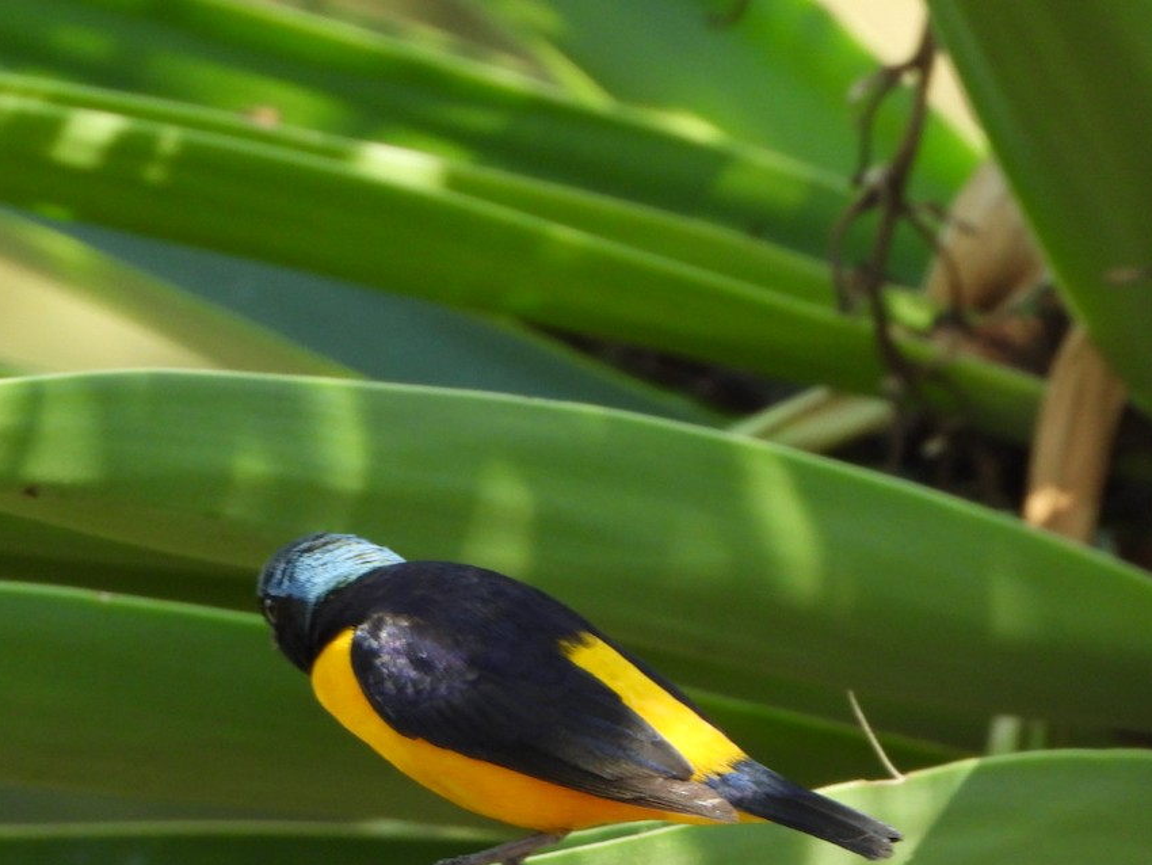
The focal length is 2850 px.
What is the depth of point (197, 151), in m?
0.531
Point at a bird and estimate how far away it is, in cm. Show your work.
Position in the image: (515, 708)
Opposite edges: (258, 591), (877, 860)
Size in the image = sqrt((877 - 258)^2 + (860 - 591)^2) = 675 px
True size: about 9.6 cm
Distance from the camera = focal length * true size / size in the image = 2850 * 9.6 / 675 = 40.5 cm
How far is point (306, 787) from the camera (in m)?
0.491
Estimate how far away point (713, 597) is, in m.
0.444
